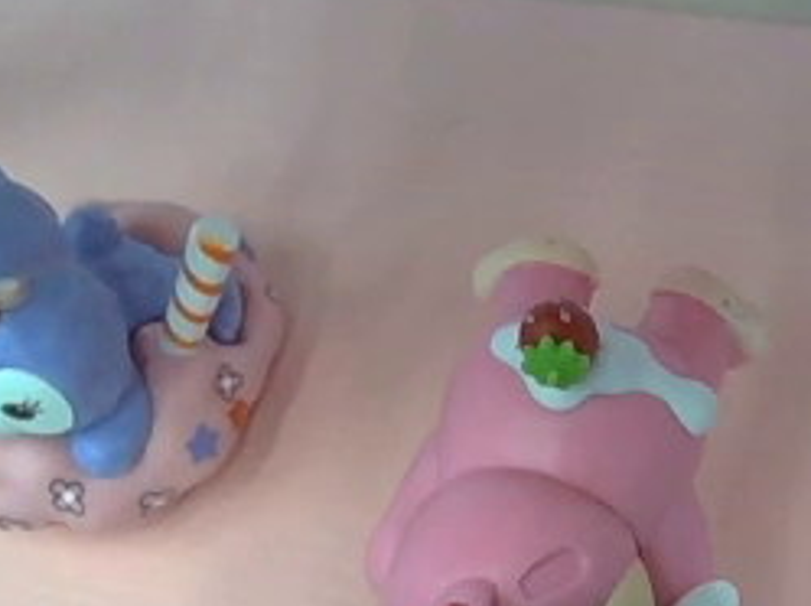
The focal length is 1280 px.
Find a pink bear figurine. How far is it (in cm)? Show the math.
Position in the image: (542, 535)
Endpoints: (397, 498), (708, 529)
Size in pixels = sqrt((708 - 397)**2 + (529 - 498)**2) = 313 px
True size ~ 3.8 cm
Depth = focal length * true size / size in pixels = 1280 * 3.8 / 313 = 15.5 cm
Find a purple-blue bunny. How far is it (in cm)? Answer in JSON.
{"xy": [14, 307], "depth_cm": 17.3}
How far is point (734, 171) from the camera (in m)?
0.23
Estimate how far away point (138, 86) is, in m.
0.26
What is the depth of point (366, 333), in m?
0.23
